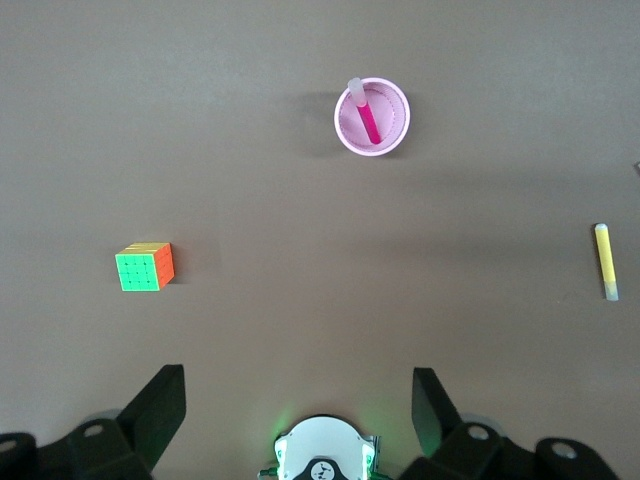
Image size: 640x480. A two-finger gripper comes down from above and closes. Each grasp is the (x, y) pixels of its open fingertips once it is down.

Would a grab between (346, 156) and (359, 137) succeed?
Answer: Yes

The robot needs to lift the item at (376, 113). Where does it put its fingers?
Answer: [[334, 145], [402, 148]]

